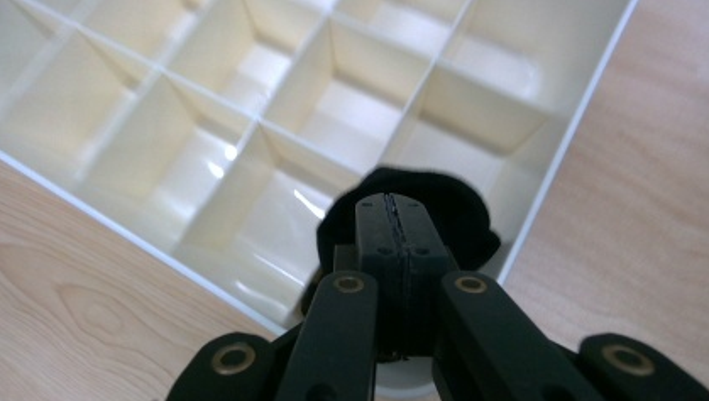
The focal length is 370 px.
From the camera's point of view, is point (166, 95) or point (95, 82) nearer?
point (166, 95)

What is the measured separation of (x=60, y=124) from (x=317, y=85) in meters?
0.14

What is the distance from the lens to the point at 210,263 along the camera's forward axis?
0.17 m

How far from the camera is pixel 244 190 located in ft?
0.60

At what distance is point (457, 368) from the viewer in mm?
67

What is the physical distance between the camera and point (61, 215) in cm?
21.4

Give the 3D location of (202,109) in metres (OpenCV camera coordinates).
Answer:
(-0.084, -0.051, 0.203)

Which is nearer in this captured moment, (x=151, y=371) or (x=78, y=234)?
(x=151, y=371)

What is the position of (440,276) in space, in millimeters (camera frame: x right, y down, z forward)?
(18, 16, 77)

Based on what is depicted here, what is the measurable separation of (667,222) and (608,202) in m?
0.03

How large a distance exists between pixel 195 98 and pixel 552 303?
21.0 cm

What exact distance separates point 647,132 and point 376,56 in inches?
6.09

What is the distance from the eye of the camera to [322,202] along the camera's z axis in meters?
0.20

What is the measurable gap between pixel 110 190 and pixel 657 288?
10.84 inches

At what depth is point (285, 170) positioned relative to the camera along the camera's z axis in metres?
0.21

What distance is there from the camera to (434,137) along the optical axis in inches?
8.09

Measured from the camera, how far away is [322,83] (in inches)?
8.22

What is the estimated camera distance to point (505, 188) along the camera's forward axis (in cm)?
18.7

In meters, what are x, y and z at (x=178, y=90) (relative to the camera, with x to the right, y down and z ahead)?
(-0.091, -0.057, 0.189)

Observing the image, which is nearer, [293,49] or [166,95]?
[166,95]

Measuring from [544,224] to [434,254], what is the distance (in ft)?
0.47
